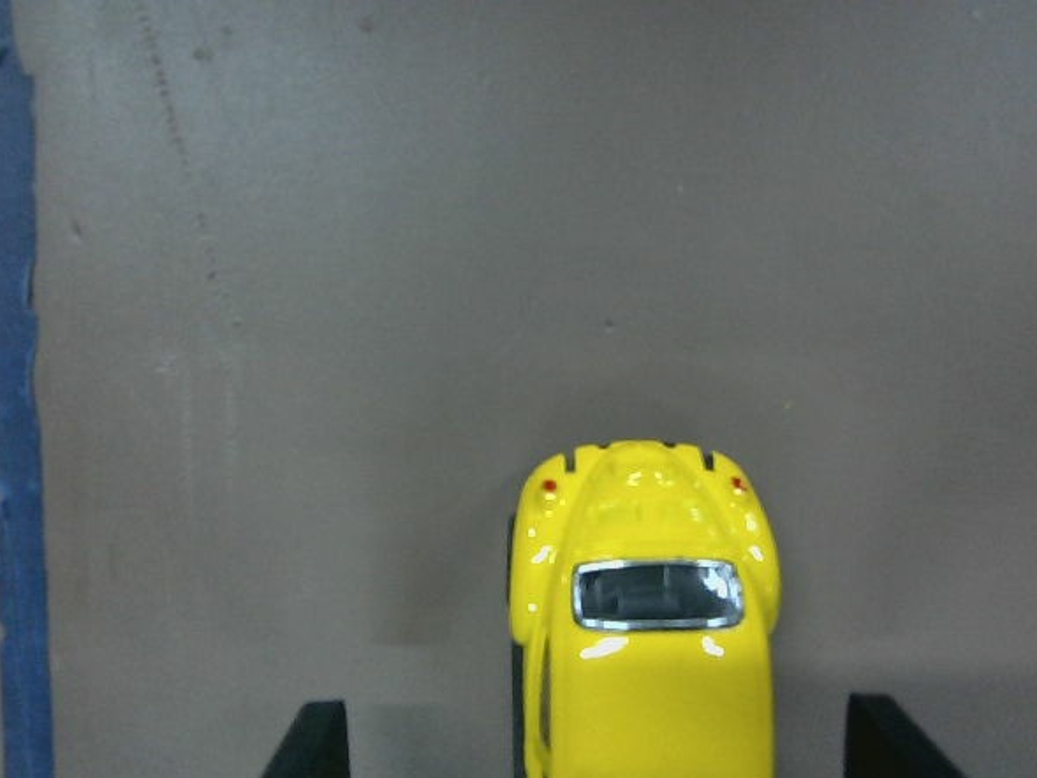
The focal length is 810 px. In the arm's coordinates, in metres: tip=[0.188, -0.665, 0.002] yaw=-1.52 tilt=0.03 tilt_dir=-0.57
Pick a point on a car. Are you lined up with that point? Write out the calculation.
Car: at (647, 585)
Going straight down, the gripper lands at: (593, 722)
Offset right in the image ≈ 0.007 m
Offset up in the image ≈ 0.035 m
Image right, in the arm's axes = (cos(yaw), sin(yaw)) = (cos(-1.52), sin(-1.52)) = (0.051, -0.999)
Image up, in the arm's axes = (-sin(yaw), cos(yaw)) = (0.999, 0.051)
Move = offset right × image right + offset up × image up = 0.007 × (0.051, -0.999) + 0.035 × (0.999, 0.051) = (0.035, -0.005) m
Goal = tip + move = (0.188, -0.665) + (0.035, -0.005) = (0.223, -0.670) m
Distance to move = √(0.035² + (-0.005)²) = 0.035 m
Lined up (within 0.02 m)? 0.035 ≥ 0.02, so no
